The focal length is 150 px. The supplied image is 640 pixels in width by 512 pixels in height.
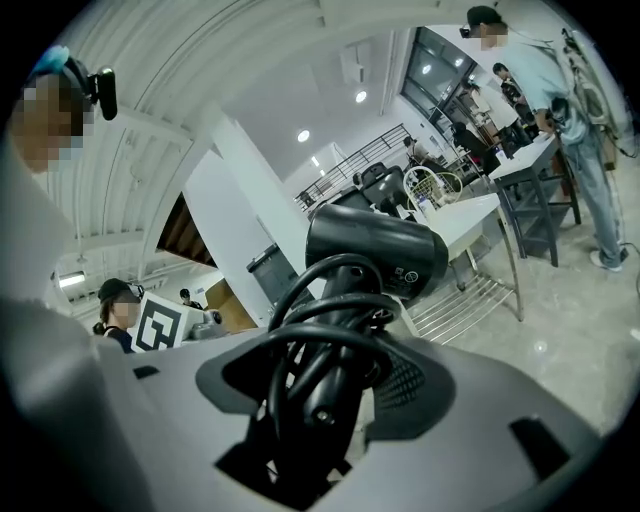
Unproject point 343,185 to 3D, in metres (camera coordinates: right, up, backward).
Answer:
(0.888, 2.932, -5.951)

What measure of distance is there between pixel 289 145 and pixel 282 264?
5.455m

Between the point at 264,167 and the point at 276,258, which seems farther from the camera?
the point at 276,258

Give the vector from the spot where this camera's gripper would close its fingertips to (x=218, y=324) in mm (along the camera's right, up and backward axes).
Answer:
(-126, -36, -55)

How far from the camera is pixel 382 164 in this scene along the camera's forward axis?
1.398m

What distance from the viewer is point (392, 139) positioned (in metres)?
5.192

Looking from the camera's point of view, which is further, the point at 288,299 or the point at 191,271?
the point at 191,271

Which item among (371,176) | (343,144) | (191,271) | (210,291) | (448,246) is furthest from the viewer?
(343,144)

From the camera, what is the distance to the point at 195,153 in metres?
1.191

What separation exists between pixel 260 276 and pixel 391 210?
151.8 centimetres

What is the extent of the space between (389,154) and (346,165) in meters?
1.917

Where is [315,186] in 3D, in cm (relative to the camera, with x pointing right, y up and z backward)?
(-28.9, 293.6, -608.1)

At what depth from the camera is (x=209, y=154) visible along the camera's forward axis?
4.431 feet

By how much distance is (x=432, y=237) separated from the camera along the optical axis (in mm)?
112

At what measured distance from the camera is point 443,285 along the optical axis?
0.974 metres

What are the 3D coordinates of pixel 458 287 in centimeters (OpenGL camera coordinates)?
(89.0, -21.0, -77.8)

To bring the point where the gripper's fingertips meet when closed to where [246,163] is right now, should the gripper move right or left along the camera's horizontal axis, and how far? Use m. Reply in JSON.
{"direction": "left", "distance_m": 0.535}

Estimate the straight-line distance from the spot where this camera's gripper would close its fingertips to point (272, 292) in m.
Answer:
1.398

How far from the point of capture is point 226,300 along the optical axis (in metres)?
1.423

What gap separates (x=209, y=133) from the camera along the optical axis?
37.35 inches

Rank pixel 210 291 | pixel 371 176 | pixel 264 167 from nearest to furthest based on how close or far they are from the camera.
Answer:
pixel 264 167 → pixel 210 291 → pixel 371 176

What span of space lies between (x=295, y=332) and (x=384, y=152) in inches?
292.20

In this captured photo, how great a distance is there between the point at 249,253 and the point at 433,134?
6.987m

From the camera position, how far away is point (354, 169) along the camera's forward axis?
5802 millimetres

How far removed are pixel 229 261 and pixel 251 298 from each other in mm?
450

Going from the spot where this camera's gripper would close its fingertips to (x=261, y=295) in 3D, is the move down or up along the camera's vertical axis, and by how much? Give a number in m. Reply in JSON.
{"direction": "down", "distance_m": 0.347}
